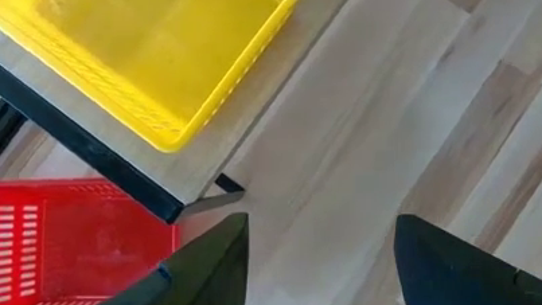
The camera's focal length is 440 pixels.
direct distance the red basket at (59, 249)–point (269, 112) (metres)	0.223
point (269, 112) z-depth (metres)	0.393
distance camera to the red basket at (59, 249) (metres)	0.392
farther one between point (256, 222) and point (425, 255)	point (256, 222)
